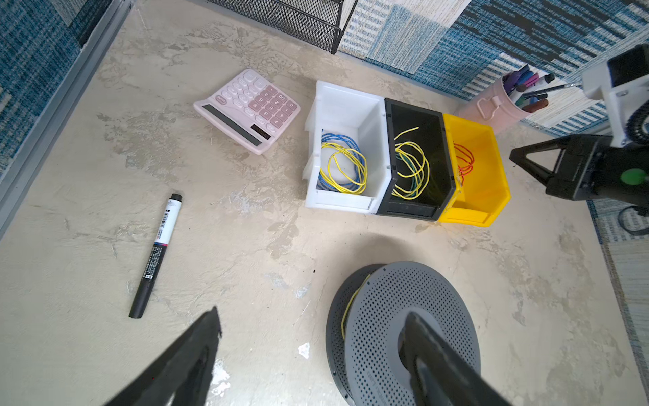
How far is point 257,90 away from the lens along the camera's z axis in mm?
395

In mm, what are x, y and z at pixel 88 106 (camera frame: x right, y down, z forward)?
(-325, -122, 330)

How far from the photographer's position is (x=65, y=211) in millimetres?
286

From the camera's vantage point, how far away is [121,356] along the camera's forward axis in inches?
10.22

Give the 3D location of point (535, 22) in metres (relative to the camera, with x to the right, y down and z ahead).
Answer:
(0.441, -0.317, 0.445)

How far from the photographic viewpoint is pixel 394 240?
1.319 feet

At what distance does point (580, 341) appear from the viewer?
17.79 inches

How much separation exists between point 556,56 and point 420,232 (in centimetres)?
48.7

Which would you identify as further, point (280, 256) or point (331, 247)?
point (331, 247)

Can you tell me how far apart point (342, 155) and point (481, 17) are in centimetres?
38.4

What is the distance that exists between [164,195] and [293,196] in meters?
0.18

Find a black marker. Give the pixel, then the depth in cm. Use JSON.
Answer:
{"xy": [156, 256], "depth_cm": 28.6}

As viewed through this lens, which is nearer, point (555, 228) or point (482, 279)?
point (482, 279)

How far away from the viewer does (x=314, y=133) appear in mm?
335

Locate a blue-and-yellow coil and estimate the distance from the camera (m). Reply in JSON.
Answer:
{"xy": [347, 190], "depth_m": 0.365}

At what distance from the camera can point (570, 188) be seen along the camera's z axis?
0.25m

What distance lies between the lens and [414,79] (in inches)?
22.73

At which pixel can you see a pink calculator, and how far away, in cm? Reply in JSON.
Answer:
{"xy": [246, 109], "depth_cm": 37.0}

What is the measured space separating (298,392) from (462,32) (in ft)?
2.22

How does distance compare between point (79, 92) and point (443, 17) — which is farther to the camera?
point (443, 17)
